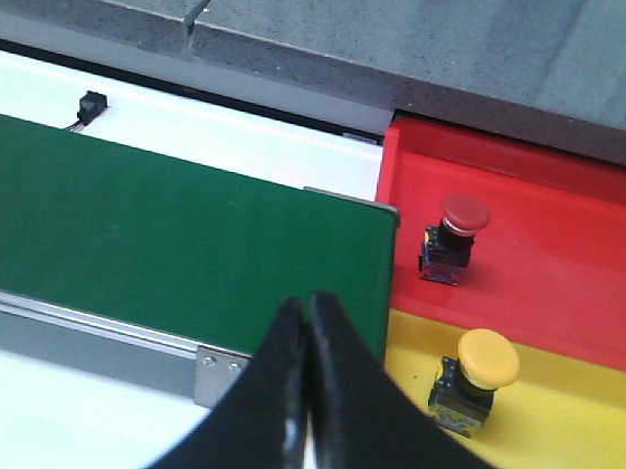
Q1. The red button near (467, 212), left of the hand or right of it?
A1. Right

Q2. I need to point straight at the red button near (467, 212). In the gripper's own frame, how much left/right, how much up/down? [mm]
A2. 123 mm to the right; 99 mm down

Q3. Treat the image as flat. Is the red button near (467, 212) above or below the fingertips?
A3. Above

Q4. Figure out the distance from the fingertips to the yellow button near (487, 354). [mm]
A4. 258 mm

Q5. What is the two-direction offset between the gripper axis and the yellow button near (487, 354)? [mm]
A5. 108 mm to the right; 144 mm down

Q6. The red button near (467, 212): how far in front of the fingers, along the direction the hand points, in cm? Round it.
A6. 30 cm

